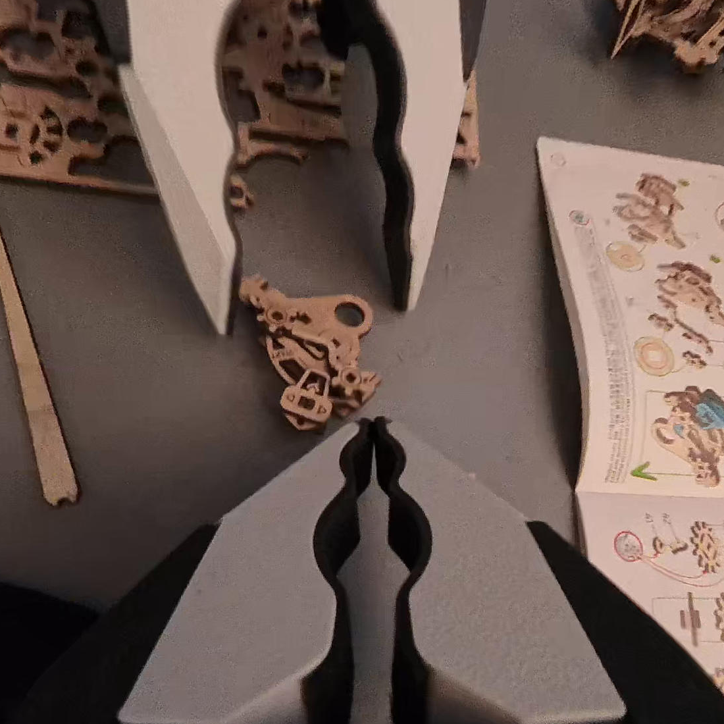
the wooden parts sheet near (22, 111) distance from lens:
20 centimeters
point (721, 528) z-depth:
17 centimeters
est. distance point (339, 684) to the wooden parts sheet near (22, 111):
22 centimeters
point (399, 213) distance from viewpoint:
18 centimeters
lens-to-point (334, 35) distance:
20 centimeters
